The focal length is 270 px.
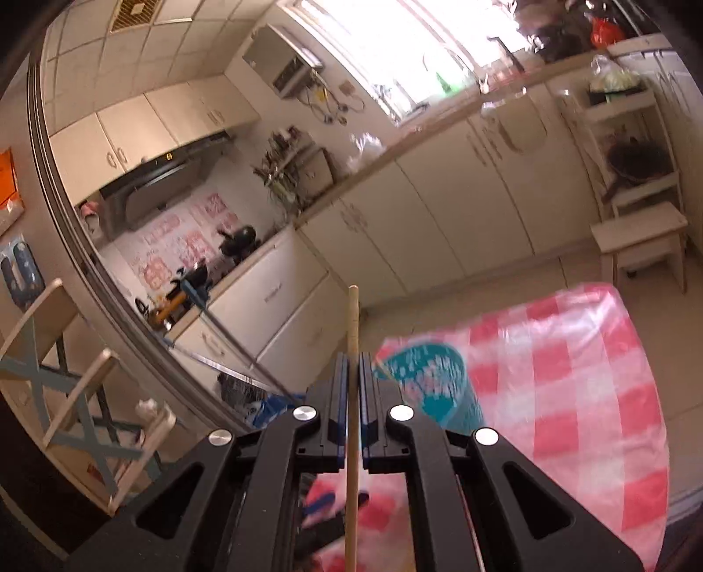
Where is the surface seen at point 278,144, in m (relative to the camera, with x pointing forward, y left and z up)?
(1.710, 0.552, 1.097)

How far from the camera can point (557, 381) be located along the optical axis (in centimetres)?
26.7

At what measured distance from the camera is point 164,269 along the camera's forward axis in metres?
1.419

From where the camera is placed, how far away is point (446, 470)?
0.174 ft

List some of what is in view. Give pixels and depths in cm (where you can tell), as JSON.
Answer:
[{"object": "teal cup", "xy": [422, 379], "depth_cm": 28.9}, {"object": "folding chair", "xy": [66, 374]}, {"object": "single wooden chopstick", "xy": [353, 317]}, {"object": "white stool", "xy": [637, 242]}]

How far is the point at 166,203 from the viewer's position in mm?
1474

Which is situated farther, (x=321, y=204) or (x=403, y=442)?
(x=321, y=204)

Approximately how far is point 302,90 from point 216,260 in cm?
131.5

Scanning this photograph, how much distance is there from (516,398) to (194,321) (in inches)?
46.21

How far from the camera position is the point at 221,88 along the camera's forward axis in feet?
4.826

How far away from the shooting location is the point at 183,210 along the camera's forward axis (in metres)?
1.570

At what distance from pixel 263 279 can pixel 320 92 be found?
4.183 ft

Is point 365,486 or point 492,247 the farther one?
point 492,247

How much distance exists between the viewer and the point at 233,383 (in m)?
1.002

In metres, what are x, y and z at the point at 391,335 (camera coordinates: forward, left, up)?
(1.452, -0.204, -0.219)

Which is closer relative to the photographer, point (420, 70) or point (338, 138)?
point (420, 70)

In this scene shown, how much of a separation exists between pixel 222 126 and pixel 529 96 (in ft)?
5.949

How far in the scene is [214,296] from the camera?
1.126 m
